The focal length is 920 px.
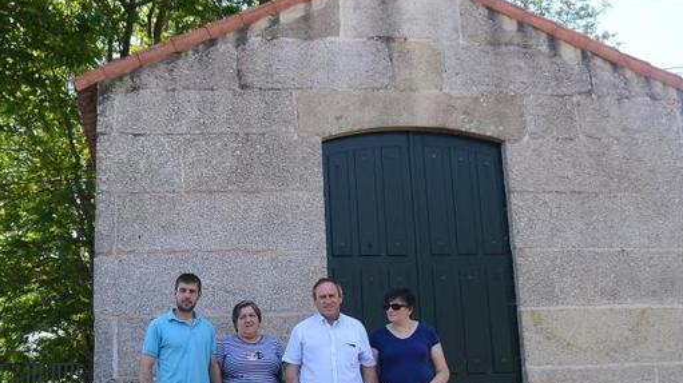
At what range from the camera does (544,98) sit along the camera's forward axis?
8.15m

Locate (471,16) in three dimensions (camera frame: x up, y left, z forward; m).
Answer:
(1.56, -1.14, 8.22)

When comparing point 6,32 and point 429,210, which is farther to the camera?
point 6,32

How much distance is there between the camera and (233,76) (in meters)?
7.58

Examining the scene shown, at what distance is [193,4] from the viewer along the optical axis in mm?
16714

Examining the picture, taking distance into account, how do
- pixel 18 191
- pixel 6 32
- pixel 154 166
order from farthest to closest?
pixel 18 191, pixel 6 32, pixel 154 166

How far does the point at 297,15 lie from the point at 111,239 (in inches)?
97.9

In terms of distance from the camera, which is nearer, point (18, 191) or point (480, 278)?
point (480, 278)

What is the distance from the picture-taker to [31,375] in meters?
15.0

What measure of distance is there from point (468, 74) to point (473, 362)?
2.45m

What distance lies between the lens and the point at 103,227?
7068 millimetres

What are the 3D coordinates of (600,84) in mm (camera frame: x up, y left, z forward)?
(949, -2283, 8304)

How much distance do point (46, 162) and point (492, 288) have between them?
484 inches

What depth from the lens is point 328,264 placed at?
24.5ft

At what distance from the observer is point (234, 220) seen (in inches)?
288

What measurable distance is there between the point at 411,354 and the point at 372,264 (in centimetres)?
161

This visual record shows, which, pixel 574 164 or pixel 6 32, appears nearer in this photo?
pixel 574 164

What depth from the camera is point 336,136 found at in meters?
7.71

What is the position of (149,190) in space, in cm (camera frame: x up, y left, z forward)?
(1, 153, 722)

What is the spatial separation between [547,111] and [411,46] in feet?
4.31

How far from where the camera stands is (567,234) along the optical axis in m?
7.87

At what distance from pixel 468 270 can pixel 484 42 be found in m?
2.04

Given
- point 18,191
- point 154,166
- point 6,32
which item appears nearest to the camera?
point 154,166
